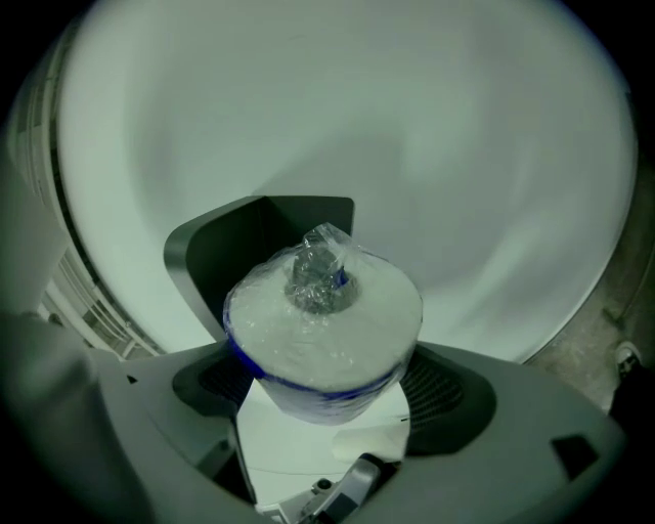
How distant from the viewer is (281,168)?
10.7 centimetres

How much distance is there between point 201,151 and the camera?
99 mm

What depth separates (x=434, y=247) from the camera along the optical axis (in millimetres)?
128

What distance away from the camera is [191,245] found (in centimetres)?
5.7

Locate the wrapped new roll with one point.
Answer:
[321,329]

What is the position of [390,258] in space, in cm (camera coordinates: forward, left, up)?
(14.1, -6.0, 0.4)

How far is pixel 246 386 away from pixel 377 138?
0.173 meters

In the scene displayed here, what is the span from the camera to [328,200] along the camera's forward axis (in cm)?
11.8

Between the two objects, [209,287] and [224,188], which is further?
[224,188]

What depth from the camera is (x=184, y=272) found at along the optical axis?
0.057m

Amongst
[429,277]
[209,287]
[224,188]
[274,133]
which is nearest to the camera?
[209,287]

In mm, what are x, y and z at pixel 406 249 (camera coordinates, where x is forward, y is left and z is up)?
(133, -73, 12)

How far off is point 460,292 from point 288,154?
230mm

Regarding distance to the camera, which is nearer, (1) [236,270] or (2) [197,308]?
(2) [197,308]

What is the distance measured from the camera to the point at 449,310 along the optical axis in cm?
17.1

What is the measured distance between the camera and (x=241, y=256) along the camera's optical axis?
3.90 inches
